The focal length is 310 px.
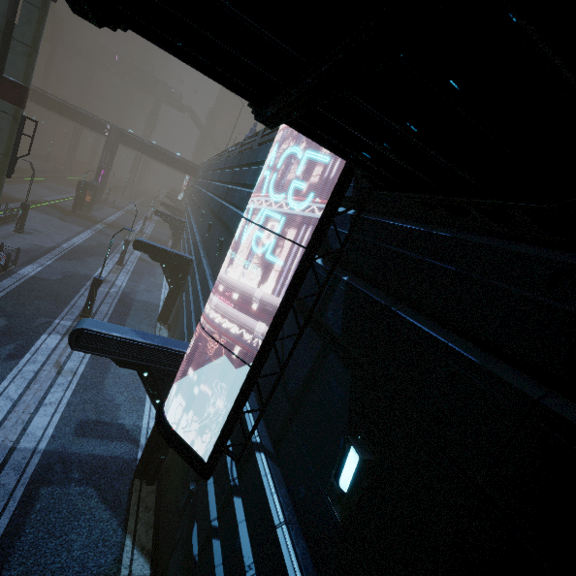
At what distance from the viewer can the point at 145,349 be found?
27.9ft

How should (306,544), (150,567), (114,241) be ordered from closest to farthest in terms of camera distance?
(306,544)
(150,567)
(114,241)

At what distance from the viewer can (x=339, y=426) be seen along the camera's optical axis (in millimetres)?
3908

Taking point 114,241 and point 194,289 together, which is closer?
point 194,289

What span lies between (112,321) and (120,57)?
92.1 meters

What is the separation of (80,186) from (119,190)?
1566 inches

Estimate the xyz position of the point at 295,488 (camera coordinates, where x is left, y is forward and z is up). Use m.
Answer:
(-0.10, 4.26, -2.74)

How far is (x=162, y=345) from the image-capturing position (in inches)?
338

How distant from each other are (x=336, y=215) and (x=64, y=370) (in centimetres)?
1394

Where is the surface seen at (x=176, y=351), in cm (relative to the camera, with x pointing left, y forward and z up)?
(321, 882, -181)

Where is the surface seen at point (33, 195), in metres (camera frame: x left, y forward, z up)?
(34.39, 40.99, 12.54)

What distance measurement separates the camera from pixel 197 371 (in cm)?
920

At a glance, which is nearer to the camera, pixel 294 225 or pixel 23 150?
pixel 294 225

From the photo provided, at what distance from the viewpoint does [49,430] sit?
33.5 ft

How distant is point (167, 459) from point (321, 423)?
8839mm

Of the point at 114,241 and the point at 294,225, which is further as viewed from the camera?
the point at 114,241

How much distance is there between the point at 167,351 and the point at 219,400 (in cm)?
235

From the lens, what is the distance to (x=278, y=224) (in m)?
7.39

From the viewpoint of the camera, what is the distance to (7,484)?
824 cm

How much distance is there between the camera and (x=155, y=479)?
998 centimetres

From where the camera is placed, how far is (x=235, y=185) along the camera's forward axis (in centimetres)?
1627

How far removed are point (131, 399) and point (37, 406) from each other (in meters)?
3.24

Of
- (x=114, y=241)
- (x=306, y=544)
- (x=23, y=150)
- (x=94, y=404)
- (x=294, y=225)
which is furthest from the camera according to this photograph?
(x=23, y=150)
